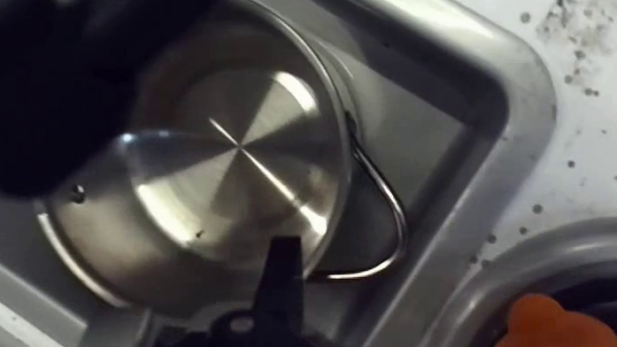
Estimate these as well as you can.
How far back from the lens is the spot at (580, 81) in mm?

About 205 mm.

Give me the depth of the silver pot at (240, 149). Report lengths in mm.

Roughly 290 mm.

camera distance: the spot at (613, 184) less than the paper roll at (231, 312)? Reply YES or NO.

I can't find the paper roll in this picture.

